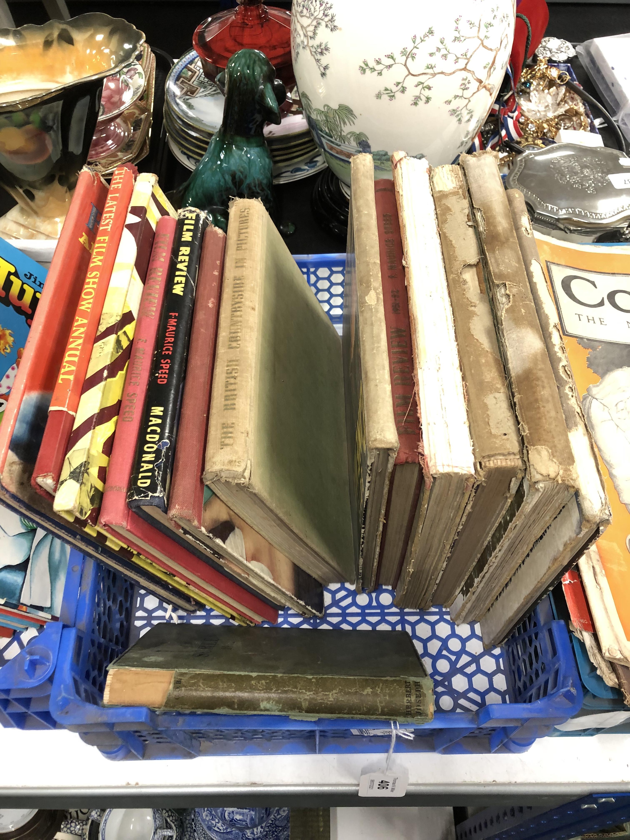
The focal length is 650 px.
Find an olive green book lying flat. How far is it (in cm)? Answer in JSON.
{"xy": [275, 672], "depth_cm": 48.6}
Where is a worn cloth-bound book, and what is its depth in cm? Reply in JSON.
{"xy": [525, 394], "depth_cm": 39.2}
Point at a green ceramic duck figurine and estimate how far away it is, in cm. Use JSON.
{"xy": [239, 140], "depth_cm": 71.3}
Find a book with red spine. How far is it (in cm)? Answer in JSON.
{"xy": [401, 390], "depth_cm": 41.1}
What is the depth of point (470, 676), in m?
0.614
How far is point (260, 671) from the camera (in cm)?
48.7
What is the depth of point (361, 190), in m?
0.484
